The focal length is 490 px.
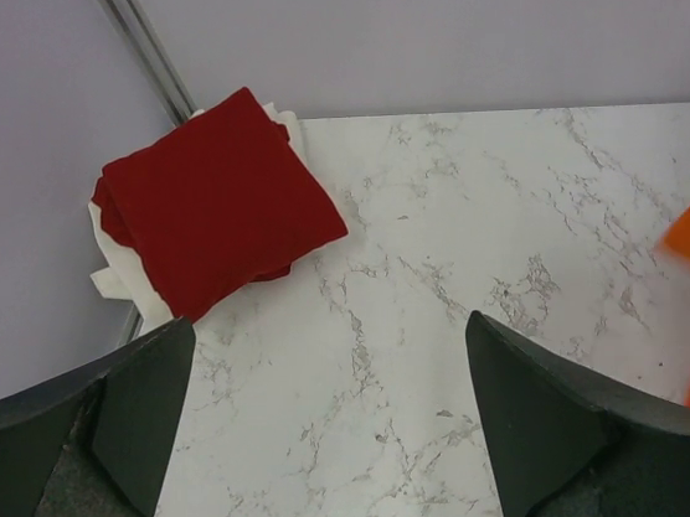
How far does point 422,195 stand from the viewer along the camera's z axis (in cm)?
58.0

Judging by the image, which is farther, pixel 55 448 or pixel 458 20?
pixel 458 20

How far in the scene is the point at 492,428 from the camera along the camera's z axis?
0.419ft

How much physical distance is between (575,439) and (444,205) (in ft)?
1.628

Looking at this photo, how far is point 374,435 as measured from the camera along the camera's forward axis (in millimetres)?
443

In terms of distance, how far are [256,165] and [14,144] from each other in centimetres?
22.9

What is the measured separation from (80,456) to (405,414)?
396 mm

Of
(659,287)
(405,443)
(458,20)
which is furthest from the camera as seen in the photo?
(458,20)

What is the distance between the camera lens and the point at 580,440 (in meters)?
0.083

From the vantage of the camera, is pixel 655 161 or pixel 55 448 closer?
pixel 55 448

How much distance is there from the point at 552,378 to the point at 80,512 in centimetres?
9.1

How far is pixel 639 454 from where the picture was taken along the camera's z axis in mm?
67

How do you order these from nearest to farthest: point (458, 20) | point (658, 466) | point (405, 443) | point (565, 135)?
1. point (658, 466)
2. point (405, 443)
3. point (458, 20)
4. point (565, 135)

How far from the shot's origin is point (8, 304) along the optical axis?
1.475 feet

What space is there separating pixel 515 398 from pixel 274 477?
0.382 m

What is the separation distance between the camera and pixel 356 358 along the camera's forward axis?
0.486 metres

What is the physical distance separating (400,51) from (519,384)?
0.551 meters

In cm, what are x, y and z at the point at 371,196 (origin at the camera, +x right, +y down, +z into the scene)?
(3.2, -7.5, 59.2)

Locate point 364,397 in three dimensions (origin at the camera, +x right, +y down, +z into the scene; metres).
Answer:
(0.018, 0.133, 0.464)

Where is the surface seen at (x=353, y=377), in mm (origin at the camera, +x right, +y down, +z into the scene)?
(8, 117, 476)

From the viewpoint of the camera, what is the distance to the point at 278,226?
0.477 m

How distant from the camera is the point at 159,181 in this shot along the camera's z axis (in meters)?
0.493
